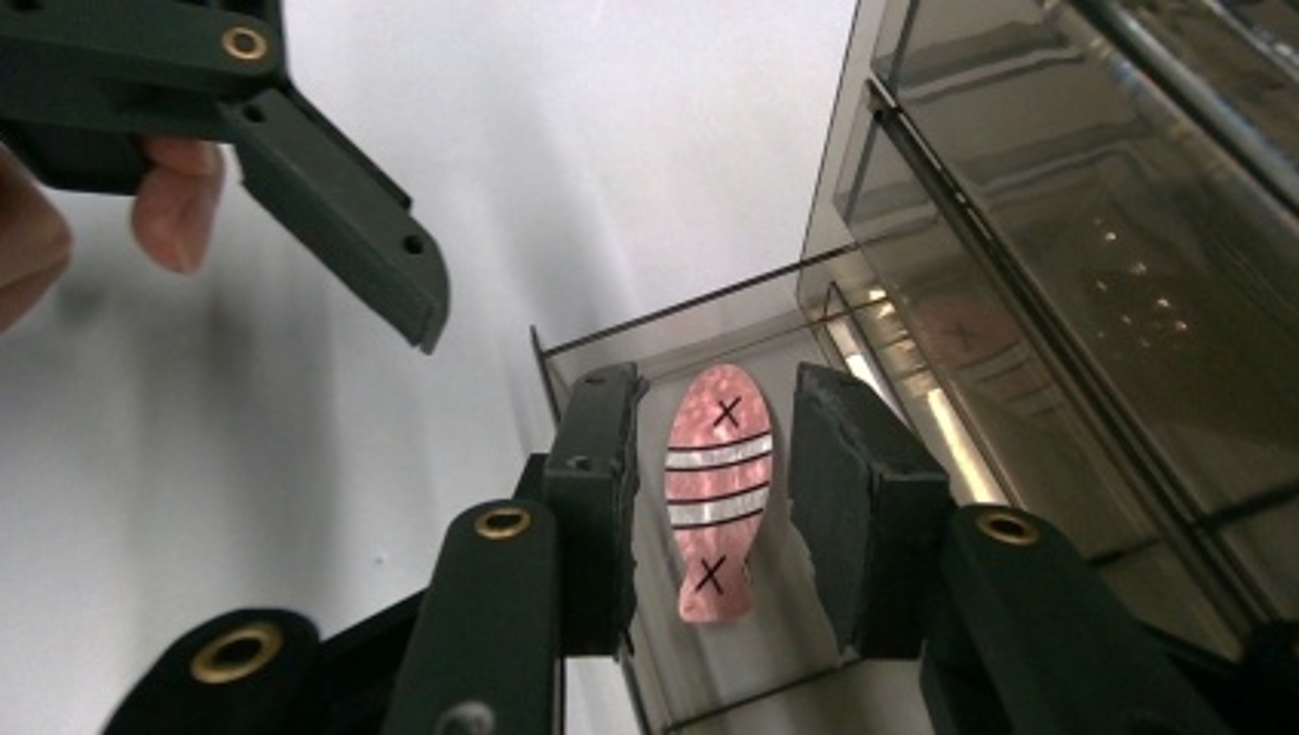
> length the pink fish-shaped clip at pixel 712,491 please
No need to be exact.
55 millimeters
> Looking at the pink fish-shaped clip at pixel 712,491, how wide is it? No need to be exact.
21 millimeters
